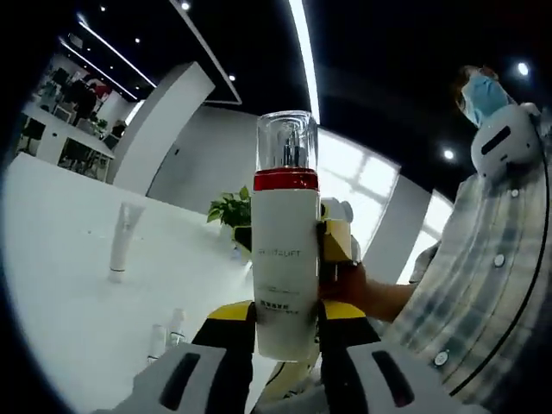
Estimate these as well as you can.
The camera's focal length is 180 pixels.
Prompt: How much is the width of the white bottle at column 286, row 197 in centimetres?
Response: 3.5 cm

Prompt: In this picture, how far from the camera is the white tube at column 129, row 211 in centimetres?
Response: 25.6 cm

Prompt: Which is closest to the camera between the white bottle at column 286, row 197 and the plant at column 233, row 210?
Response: the white bottle

